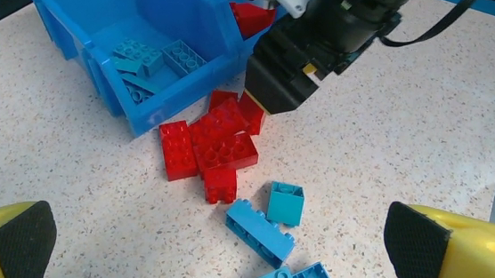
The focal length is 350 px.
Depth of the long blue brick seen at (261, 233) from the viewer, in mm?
302 mm or so.
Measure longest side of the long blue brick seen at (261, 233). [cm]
Around 6.3 cm long.
